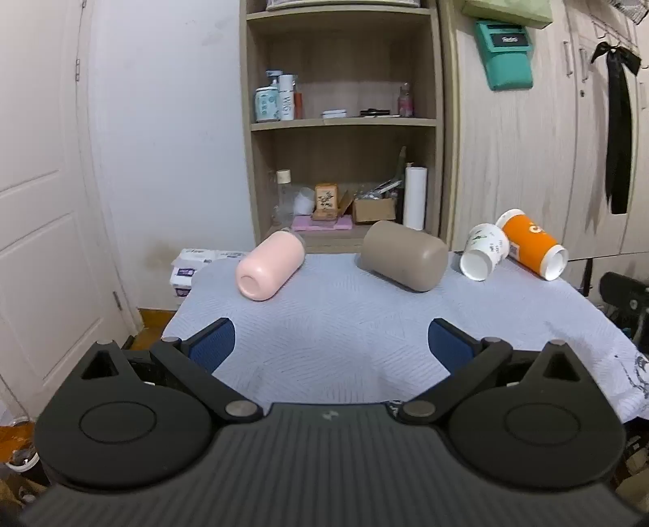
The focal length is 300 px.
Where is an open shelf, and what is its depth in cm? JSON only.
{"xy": [340, 121], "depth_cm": 66.7}
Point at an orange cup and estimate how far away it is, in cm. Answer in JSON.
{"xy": [531, 245], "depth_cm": 40.4}
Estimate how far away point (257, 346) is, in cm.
29.7
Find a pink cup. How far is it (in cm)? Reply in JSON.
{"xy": [269, 267], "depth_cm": 36.6}
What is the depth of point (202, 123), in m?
0.981
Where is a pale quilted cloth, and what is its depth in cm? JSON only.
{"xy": [333, 324], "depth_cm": 33.1}
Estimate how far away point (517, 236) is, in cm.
43.3
